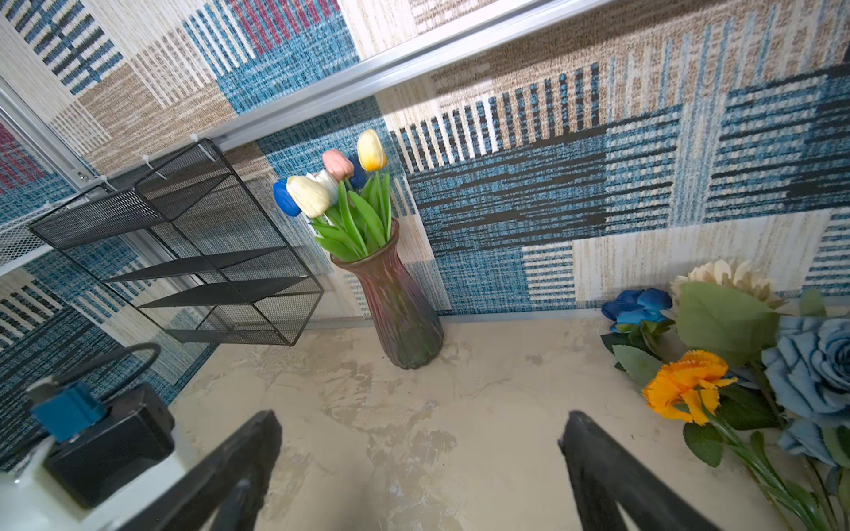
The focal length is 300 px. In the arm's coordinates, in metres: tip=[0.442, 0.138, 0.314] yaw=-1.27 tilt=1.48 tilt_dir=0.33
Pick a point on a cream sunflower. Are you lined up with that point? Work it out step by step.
Cream sunflower: pixel (722, 275)
Spot straight below the gripper: below the image
Error right in the image ≈ 0.268 m
Error up in the image ≈ 0.193 m
Image right, in the arm's axes = (cos(yaw), sin(yaw)) = (cos(-1.27), sin(-1.27)) = (0.296, -0.955)
Image up, in the arm's axes = (-sin(yaw), cos(yaw)) = (0.955, 0.296)
Move = error right × image right + error up × image up = 0.268 × (0.296, -0.955) + 0.193 × (0.955, 0.296) = (0.264, -0.199) m
New position = tip + move = (0.442, 0.138) + (0.264, -0.199) = (0.706, -0.061) m
Distance to move = √(0.264² + (-0.199)²) = 0.331 m
Lined up (within 0.02 m)? 0.331 ≥ 0.02, so no
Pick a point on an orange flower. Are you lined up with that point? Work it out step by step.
Orange flower: pixel (685, 382)
Spot straight below the gripper: below the image
Error right in the image ≈ 0.185 m
Error up in the image ≈ 0.118 m
Image right, in the arm's axes = (cos(yaw), sin(yaw)) = (cos(-1.27), sin(-1.27)) = (0.296, -0.955)
Image up, in the arm's axes = (-sin(yaw), cos(yaw)) = (0.955, 0.296)
Move = error right × image right + error up × image up = 0.185 × (0.296, -0.955) + 0.118 × (0.955, 0.296) = (0.167, -0.142) m
New position = tip + move = (0.442, 0.138) + (0.167, -0.142) = (0.609, -0.004) m
Distance to move = √(0.167² + (-0.142)²) = 0.219 m
Lined up (within 0.02 m)? 0.219 ≥ 0.02, so no
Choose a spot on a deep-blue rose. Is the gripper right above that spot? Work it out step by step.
Deep-blue rose: pixel (636, 305)
Spot straight below the gripper: below the image
Error right in the image ≈ 0.209 m
Error up in the image ≈ 0.228 m
Image right, in the arm's axes = (cos(yaw), sin(yaw)) = (cos(-1.27), sin(-1.27)) = (0.296, -0.955)
Image up, in the arm's axes = (-sin(yaw), cos(yaw)) = (0.955, 0.296)
Move = error right × image right + error up × image up = 0.209 × (0.296, -0.955) + 0.228 × (0.955, 0.296) = (0.280, -0.132) m
New position = tip + move = (0.442, 0.138) + (0.280, -0.132) = (0.722, 0.006) m
Distance to move = √(0.280² + (-0.132)²) = 0.310 m
Lined up (within 0.02 m)? 0.310 ≥ 0.02, so no
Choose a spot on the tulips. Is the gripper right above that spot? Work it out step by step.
Tulips: pixel (340, 174)
Spot straight below the gripper: below the image
Error right in the image ≈ -0.098 m
Error up in the image ≈ 0.323 m
Image right, in the arm's axes = (cos(yaw), sin(yaw)) = (cos(-1.27), sin(-1.27)) = (0.296, -0.955)
Image up, in the arm's axes = (-sin(yaw), cos(yaw)) = (0.955, 0.296)
Move = error right × image right + error up × image up = -0.098 × (0.296, -0.955) + 0.323 × (0.955, 0.296) = (0.279, 0.189) m
New position = tip + move = (0.442, 0.138) + (0.279, 0.189) = (0.721, 0.327) m
Distance to move = √(0.279² + 0.189²) = 0.337 m
Lined up (within 0.02 m)? 0.337 ≥ 0.02, so no
